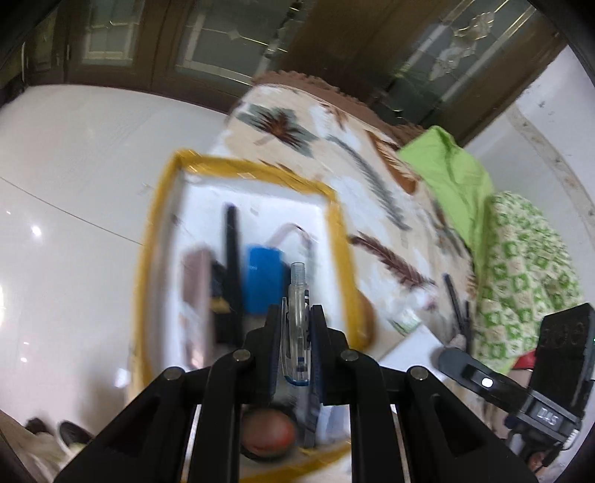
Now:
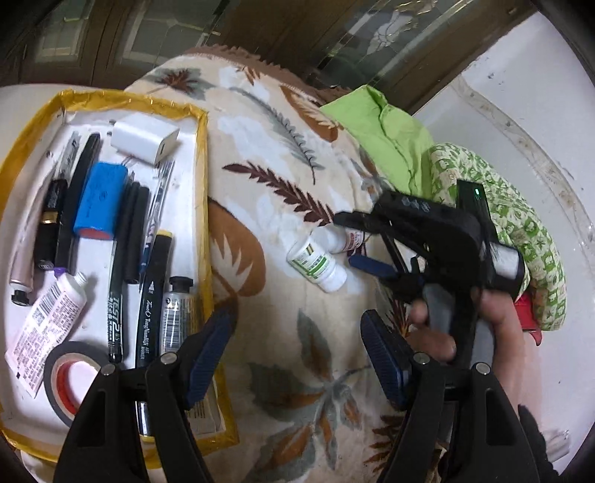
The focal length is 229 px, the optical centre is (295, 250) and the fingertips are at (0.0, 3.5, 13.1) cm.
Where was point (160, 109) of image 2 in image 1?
[290, 183]
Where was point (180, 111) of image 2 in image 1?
[309, 187]
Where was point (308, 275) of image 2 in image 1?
[403, 332]
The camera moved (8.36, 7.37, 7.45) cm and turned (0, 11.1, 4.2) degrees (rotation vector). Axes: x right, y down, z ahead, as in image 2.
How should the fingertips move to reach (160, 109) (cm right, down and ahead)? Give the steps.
In image 1: (290, 183)
Lens distortion: too large to triangulate
Depth by eye: about 17.2 cm
Right of the camera: about -13.9 cm
Down from the camera: about -14.6 cm
From the fingertips = (right, down, depth) - fingertips = (-13.9, -14.6, 17.2) - (0.0, 3.5, 13.1) = (-13.9, -18.1, 4.1) cm
If I closed now, would that point be between the fingertips? no
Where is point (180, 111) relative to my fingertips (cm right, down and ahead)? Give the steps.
In image 1: (309, 187)
Lens distortion: too large to triangulate
Depth by eye: about 18.4 cm
Right of the camera: about -12.0 cm
Down from the camera: about -14.5 cm
From the fingertips = (right, down, depth) - fingertips = (-12.0, -14.5, 18.4) - (0.0, 3.5, 13.1) = (-12.0, -18.0, 5.3) cm
If I closed now, would that point be between the fingertips? no
